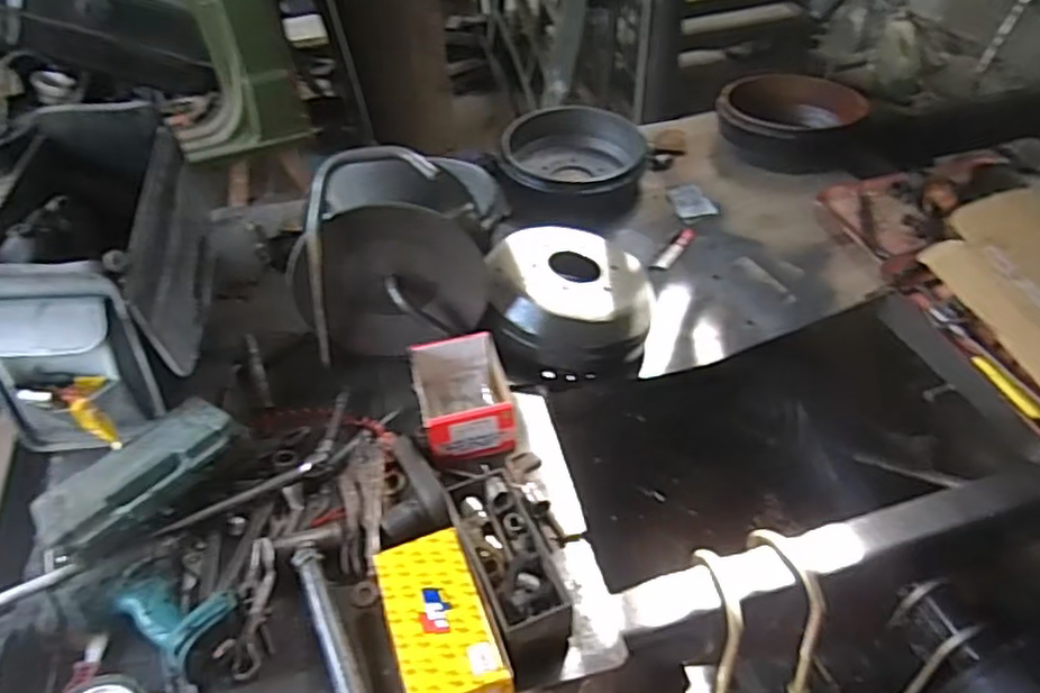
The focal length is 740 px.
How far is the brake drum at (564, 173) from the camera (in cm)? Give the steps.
Edge pixels: (497, 157), (650, 157)
Physical size: about 32.2 cm
Size in pixels = 650 - 497 = 153 px
Depth = focal length * physical size / size in pixels = 740 * 32.2 / 153 = 155.7 cm
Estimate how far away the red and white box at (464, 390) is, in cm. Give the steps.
Edge pixels: (451, 338), (477, 460)
Physical size: about 18.0 cm
Size in pixels = sqrt((477 - 451)^2 + (460 - 338)^2) = 125 px
Depth = focal length * physical size / size in pixels = 740 * 18.0 / 125 = 106.6 cm
